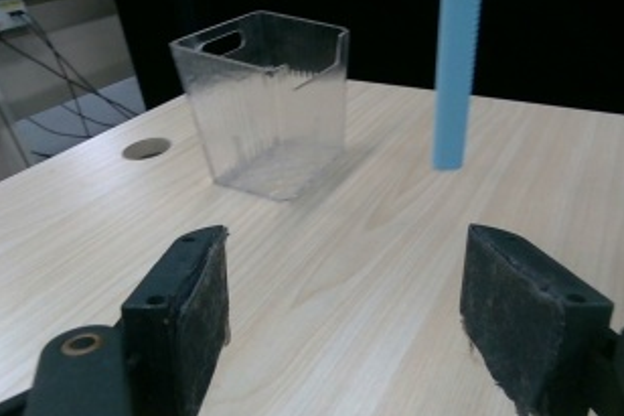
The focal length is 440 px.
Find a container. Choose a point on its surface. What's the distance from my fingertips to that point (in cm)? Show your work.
Where the fingertips would meet: at (349, 254), depth ~ 11.4 cm
Container: at (256, 126), depth ~ 31.3 cm
Ahead = object depth - fingertip depth = 31.3 - 11.4 = 19.9 cm
Right of the fingertips ~ -4.9 cm
Down from the fingertips ~ -7.8 cm
Straight-line distance = sqrt(ahead**2 + right**2 + down**2) = sqrt(19.9**2 + (-4.9)**2 + (-7.8)**2) = 21.9 cm
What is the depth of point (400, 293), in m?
0.26
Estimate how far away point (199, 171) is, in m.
0.40
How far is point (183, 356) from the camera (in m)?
0.07
